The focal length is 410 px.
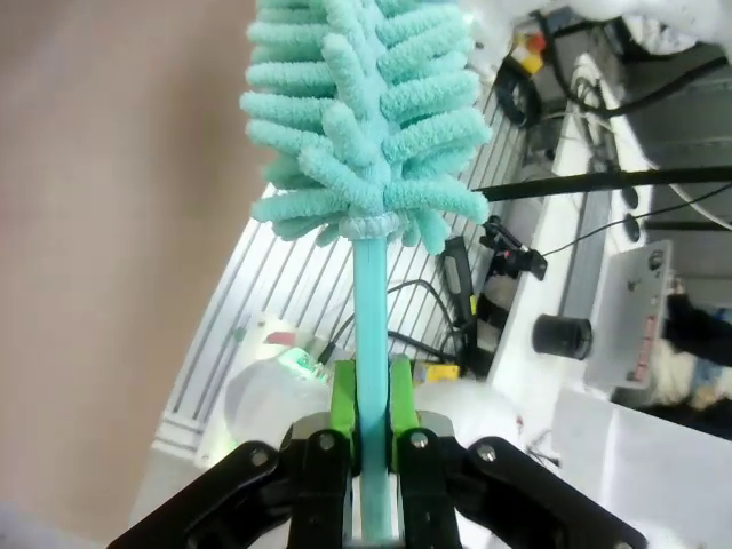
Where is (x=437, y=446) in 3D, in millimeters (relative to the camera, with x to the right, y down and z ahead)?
(18, 43, 101)

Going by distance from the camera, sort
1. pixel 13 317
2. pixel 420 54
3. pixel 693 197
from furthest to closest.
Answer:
pixel 693 197 > pixel 13 317 > pixel 420 54

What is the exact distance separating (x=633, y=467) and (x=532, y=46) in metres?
0.853

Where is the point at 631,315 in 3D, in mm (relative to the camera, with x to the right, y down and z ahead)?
(597, 76, 805)

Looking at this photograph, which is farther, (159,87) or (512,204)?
(512,204)

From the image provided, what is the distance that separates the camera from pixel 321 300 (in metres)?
0.623

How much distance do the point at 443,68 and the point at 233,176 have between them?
0.341 m

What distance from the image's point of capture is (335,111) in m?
0.090

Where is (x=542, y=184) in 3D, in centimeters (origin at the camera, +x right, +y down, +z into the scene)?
(23.1, -12.7, 50.4)

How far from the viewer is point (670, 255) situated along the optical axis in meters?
0.748

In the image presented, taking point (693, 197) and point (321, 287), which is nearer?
point (321, 287)

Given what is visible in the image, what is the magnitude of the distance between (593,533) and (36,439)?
44.9 centimetres

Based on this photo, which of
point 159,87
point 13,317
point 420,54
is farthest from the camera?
point 159,87

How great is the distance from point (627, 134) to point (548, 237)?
22.81 inches

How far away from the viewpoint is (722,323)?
45.64 inches

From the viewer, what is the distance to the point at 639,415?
1.634 ft

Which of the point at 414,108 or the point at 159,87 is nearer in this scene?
the point at 414,108

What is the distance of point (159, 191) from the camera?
0.361 m

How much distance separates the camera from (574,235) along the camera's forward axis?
0.835 m

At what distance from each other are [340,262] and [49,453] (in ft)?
1.573

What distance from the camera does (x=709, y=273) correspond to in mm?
1873

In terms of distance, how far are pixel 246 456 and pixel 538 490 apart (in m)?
0.072

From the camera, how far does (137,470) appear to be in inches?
14.05
